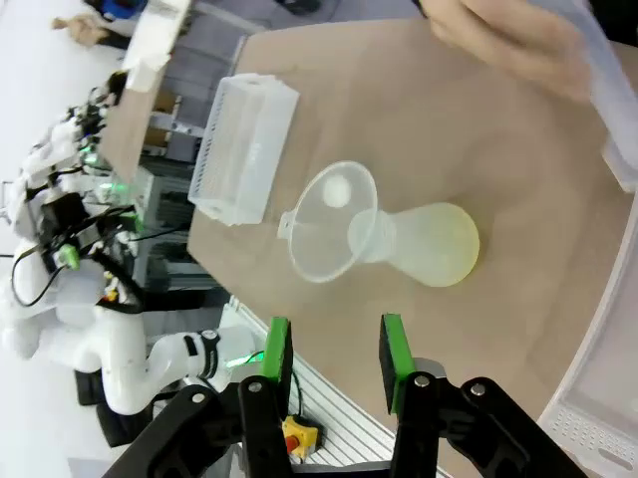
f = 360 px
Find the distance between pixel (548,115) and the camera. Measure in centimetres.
35.1 centimetres
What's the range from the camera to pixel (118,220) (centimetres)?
42.1 centimetres
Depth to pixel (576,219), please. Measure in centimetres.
32.9 centimetres
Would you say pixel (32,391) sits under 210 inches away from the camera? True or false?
true
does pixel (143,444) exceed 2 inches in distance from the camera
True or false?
true
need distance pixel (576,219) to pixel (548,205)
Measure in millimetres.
38 millimetres
